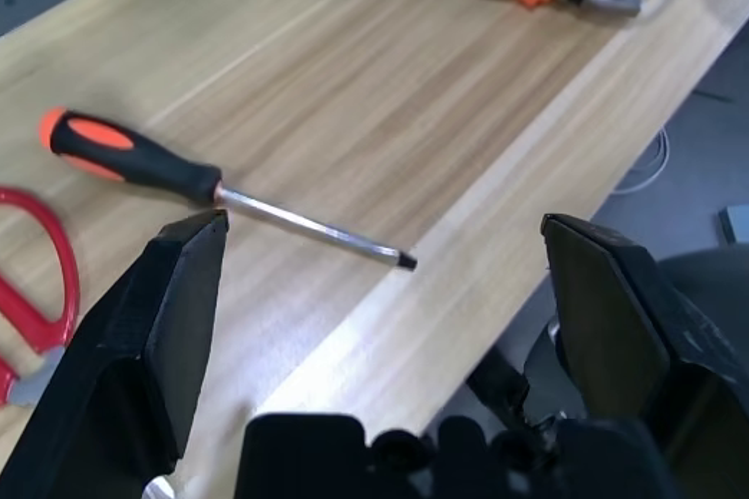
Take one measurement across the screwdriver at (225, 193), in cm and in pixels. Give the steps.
Physical span: about 18.0 cm
Endpoints: (40, 124), (415, 264)
Span in the image = sqrt((415 - 40)^2 + (264 - 124)^2) = 400 px
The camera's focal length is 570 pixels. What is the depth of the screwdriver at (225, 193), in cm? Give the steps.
Distance = focal length * physical span / span in the image = 570 * 18.0 / 400 = 25.6 cm
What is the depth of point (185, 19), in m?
0.314
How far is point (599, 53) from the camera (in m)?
0.327
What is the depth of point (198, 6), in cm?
32.0
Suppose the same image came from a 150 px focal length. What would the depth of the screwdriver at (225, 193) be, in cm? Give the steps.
Distance = focal length * physical span / span in the image = 150 * 18.0 / 400 = 6.8 cm
